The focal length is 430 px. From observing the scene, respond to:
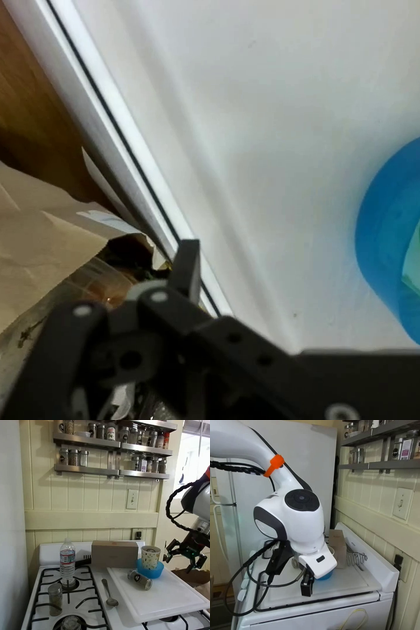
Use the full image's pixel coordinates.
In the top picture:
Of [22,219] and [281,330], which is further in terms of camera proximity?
[22,219]

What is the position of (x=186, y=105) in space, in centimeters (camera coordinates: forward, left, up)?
(17.7, 0.9, 4.3)

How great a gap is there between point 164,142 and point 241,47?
51mm

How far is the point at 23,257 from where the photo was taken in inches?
12.98

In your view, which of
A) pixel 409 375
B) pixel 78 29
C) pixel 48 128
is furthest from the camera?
pixel 48 128

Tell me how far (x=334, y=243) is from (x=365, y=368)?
14.6cm

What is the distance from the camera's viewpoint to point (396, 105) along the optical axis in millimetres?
216

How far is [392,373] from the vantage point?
3.45 inches

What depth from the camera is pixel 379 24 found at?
19.8 cm

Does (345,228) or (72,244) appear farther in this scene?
(72,244)

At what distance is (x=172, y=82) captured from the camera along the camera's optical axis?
17.2cm

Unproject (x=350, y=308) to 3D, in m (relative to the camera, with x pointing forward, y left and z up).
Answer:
(0.252, -0.084, -0.059)

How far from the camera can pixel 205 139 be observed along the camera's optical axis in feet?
0.607

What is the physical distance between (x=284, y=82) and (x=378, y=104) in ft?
0.185

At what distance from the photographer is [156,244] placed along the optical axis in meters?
0.383

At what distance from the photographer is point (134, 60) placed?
0.164 m

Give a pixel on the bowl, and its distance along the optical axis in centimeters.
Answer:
(384,216), 20.4 centimeters

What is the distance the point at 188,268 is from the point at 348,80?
127 mm
